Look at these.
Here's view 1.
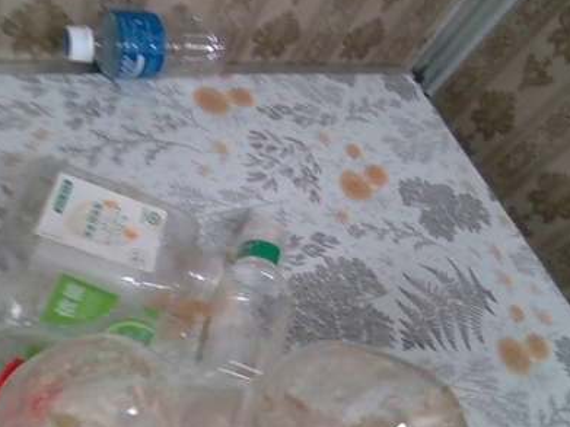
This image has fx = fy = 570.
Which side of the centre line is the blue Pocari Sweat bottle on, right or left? left
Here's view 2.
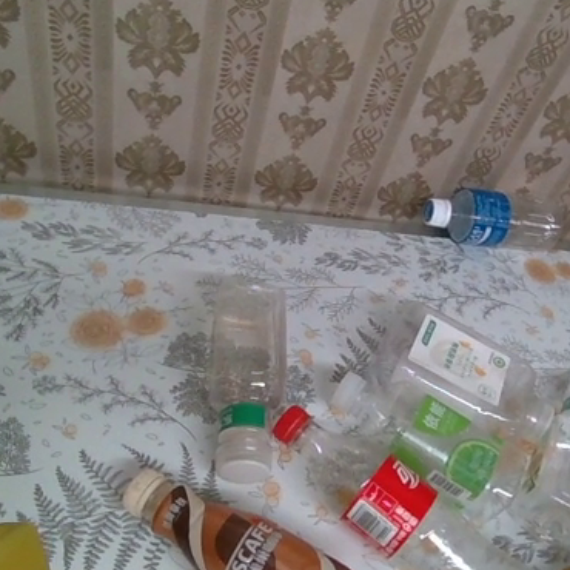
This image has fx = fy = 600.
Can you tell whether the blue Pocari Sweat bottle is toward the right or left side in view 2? right
